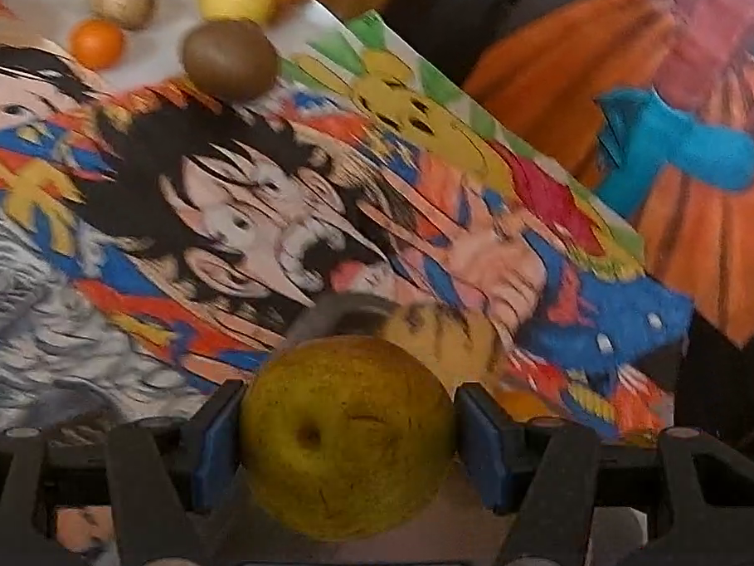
What's the minimum gripper opening that fits around the yellow-green fruit @ (x=348, y=429)?
Answer:
5 cm
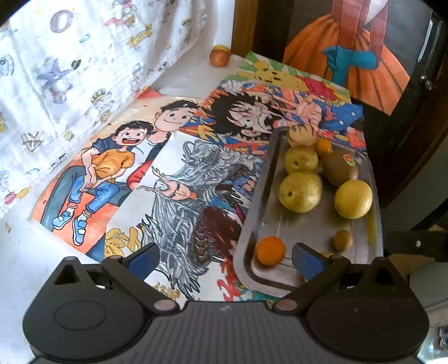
What's the minimum gripper opening that fits around the orange fruit @ (x=269, y=251)?
Answer:
3 cm
